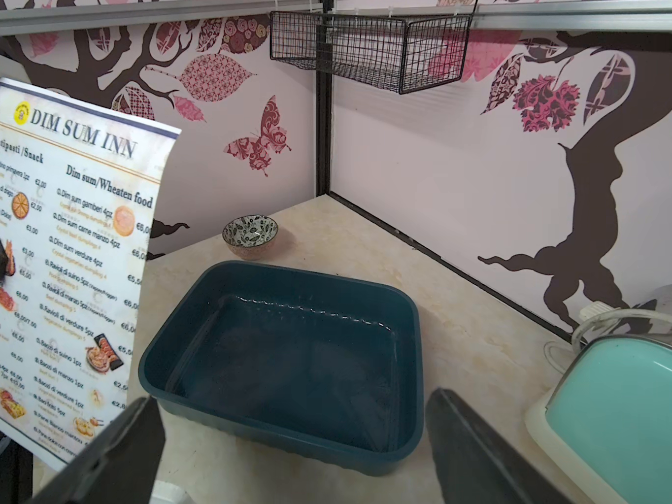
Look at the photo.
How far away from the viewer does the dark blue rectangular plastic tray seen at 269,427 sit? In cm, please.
36.7 cm.

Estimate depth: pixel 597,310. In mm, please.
426 mm.

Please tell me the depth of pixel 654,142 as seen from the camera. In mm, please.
462 mm.

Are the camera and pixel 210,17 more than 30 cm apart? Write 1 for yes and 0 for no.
1

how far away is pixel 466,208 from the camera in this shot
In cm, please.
67.7 cm.

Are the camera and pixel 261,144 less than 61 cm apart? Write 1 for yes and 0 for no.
0

